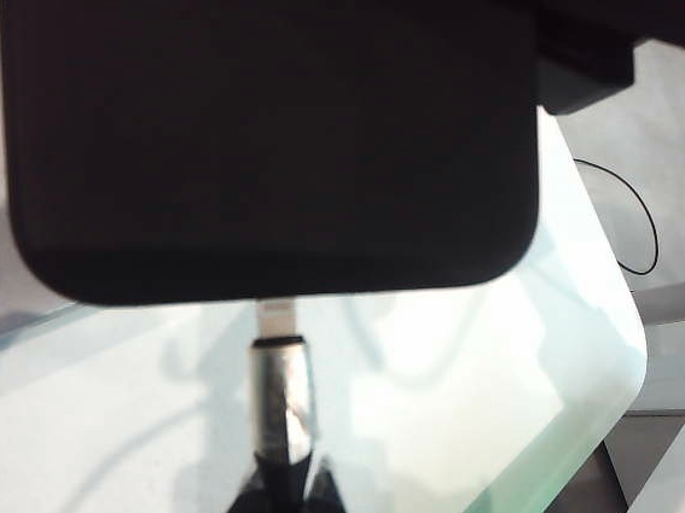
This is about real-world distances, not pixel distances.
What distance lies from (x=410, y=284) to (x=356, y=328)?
0.173 meters

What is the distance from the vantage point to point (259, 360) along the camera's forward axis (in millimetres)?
88

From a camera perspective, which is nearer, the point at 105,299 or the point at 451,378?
the point at 105,299

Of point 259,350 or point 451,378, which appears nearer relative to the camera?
point 259,350

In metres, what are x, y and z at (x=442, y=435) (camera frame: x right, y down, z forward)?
(0.050, 0.090, 0.274)

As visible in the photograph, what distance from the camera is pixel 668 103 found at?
2175 mm

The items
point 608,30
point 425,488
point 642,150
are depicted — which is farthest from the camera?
point 642,150

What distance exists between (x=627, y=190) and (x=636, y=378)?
5.303ft

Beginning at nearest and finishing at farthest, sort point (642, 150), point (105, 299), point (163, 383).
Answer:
point (105, 299), point (163, 383), point (642, 150)

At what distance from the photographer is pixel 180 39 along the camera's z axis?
2.78 inches

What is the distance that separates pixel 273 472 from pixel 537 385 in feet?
0.903

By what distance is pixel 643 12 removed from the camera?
84 mm

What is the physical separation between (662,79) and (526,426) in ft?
7.762

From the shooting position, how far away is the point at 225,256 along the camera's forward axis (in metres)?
0.075

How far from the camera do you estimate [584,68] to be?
109 mm

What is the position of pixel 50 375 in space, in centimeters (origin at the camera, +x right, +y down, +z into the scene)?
(-9.5, 3.9, 17.9)

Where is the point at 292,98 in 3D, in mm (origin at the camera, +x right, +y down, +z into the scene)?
(-7, -22, 75)

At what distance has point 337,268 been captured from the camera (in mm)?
80

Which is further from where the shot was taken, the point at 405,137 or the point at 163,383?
the point at 163,383

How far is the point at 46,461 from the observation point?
0.173 m

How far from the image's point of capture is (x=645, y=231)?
5.924 ft

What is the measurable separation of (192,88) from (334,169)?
2.1 cm

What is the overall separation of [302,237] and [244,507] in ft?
0.137
